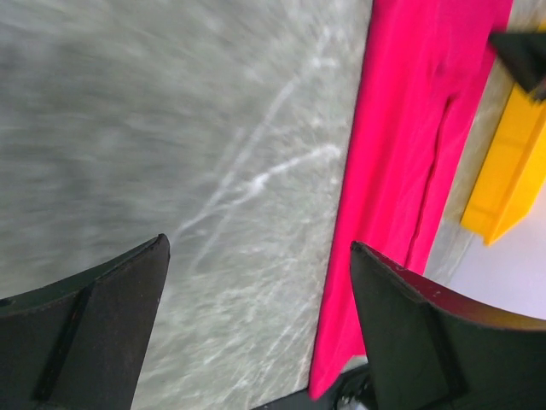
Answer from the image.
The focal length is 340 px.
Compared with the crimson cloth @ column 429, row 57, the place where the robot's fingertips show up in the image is lower.
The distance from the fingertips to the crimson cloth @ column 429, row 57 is 28.1 cm.
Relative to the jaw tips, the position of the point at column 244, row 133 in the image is higher.
